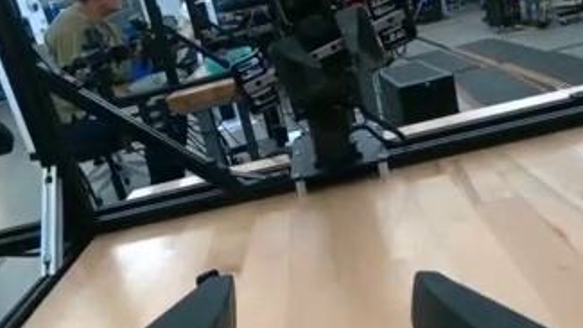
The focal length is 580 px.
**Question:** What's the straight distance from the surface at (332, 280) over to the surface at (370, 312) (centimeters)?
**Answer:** approximately 7.0 centimeters

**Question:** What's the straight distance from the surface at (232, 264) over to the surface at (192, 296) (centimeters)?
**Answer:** approximately 50.8 centimeters

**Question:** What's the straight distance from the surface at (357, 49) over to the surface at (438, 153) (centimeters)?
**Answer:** approximately 23.9 centimeters

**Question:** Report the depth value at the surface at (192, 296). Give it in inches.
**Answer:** approximately 3.6 inches

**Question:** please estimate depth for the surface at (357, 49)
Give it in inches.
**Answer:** approximately 22.8 inches

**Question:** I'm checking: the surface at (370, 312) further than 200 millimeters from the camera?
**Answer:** yes

